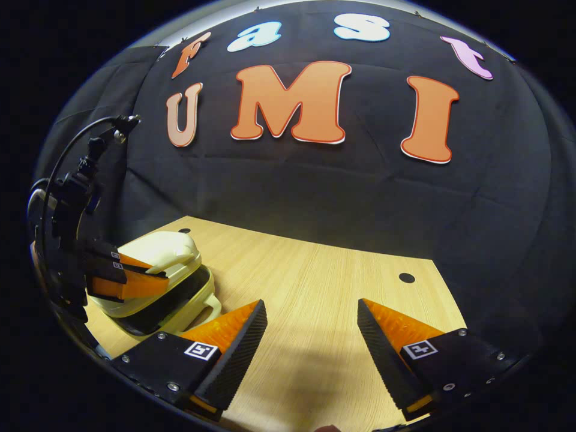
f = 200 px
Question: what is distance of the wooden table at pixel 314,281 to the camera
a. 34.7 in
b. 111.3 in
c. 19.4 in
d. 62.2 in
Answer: c

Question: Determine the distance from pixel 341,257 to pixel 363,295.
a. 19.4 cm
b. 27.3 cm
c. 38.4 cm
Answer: a

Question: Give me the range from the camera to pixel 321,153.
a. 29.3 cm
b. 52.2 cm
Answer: b

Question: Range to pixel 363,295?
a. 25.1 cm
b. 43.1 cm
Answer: b

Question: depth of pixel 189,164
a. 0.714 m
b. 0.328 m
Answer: a

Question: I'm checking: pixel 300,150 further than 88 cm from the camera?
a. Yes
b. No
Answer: b

